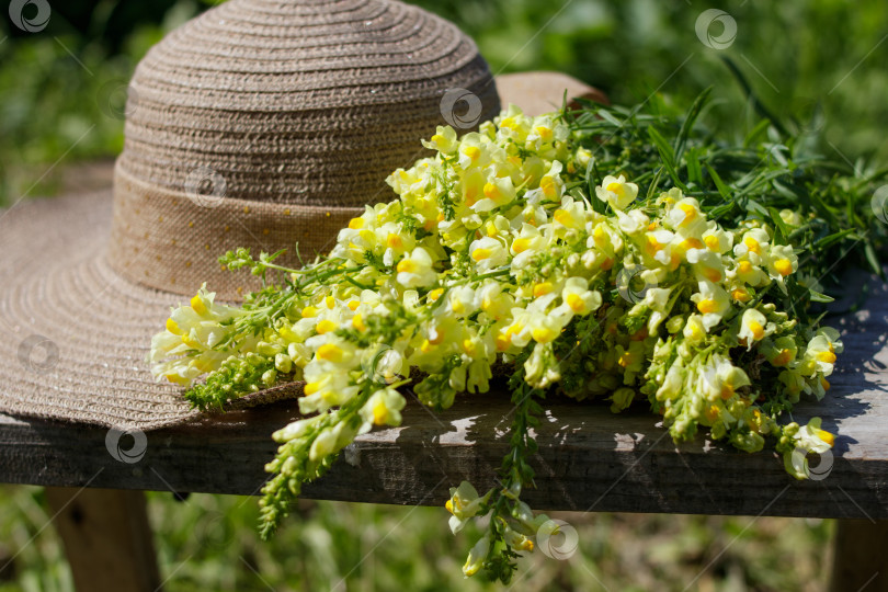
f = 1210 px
Of the bouquet of yellow flowers and the burlap hat band, the one in front from the camera's view is the bouquet of yellow flowers.
distance from the bouquet of yellow flowers at (545, 298) to the burlap hat band at (206, 235) is roughly 21.9 cm
